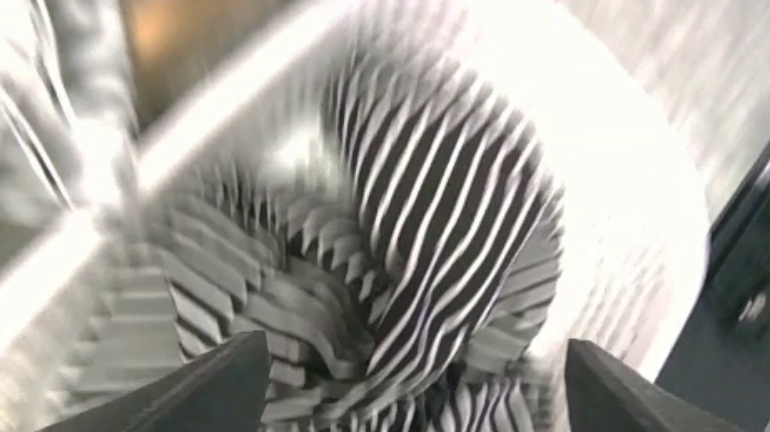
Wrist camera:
1. The striped cloth at (398, 287) doesn't move. Which direction in the frame, up or down, does the laundry basket at (0, 377) have to travel to reach it?
A: up
B: down
A
2. Picture the camera frozen in place: which way must the laundry basket at (0, 377) move to reach the horizontal centre of the image?
A: right
B: left
A
3. Relative to the striped cloth at (398, 287), is the laundry basket at (0, 377) on the left or the right in the image?
A: left
B: right
A
